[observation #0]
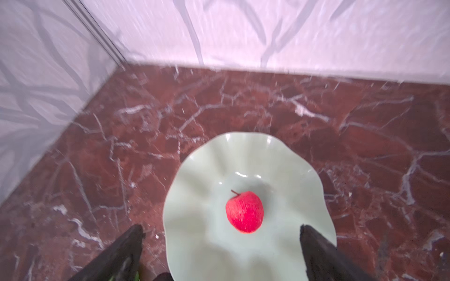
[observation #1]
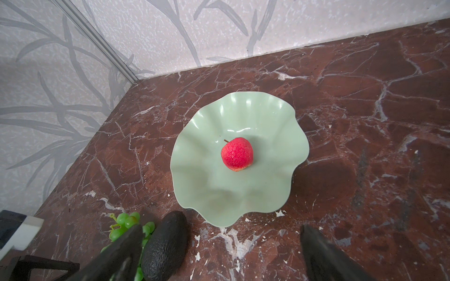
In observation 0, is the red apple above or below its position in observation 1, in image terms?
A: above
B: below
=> B: below
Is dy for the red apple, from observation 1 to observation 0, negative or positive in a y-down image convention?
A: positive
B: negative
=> A: positive
